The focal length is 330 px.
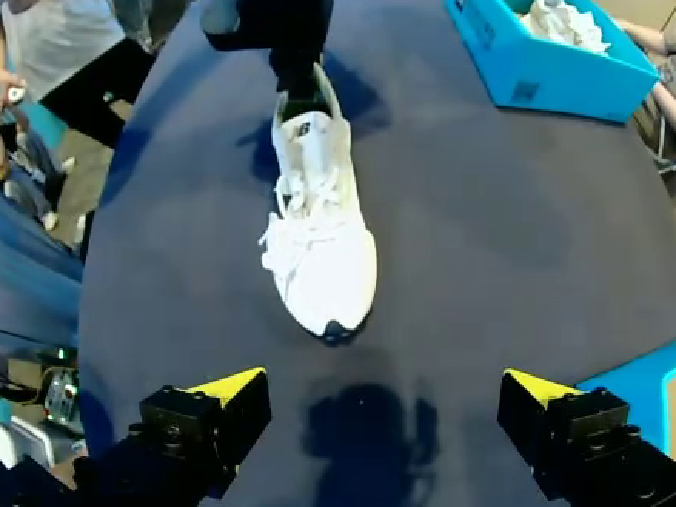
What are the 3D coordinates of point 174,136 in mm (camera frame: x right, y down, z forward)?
(-266, -183, 448)

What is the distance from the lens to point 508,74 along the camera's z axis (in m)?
0.362

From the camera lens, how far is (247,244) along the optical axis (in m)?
0.370

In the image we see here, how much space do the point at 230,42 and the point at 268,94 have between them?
0.245 m

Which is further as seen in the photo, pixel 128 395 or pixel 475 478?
pixel 128 395

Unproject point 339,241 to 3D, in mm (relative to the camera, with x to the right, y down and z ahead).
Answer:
(1, -11, 287)

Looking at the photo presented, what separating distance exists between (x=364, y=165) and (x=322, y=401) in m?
0.278

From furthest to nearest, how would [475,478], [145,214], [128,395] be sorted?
[145,214]
[128,395]
[475,478]

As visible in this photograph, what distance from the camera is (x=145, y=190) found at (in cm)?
41.6

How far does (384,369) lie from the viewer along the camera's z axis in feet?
1.017

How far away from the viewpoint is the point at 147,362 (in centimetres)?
33.0

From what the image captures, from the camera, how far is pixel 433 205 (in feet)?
1.207

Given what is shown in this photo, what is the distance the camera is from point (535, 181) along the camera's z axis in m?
0.370

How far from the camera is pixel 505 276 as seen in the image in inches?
13.01

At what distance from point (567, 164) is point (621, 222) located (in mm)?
122

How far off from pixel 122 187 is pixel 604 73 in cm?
76.3

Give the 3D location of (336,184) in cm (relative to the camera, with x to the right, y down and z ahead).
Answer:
(-0.2, -6.4, 29.7)

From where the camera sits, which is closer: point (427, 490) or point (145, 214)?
point (427, 490)

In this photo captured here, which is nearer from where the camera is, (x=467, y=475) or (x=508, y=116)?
(x=467, y=475)

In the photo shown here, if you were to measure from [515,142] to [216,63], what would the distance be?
0.538 meters

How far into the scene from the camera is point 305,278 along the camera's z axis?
11.19 inches

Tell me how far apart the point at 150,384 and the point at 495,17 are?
0.682m

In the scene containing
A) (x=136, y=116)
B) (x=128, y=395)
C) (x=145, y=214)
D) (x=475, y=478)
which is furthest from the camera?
(x=136, y=116)
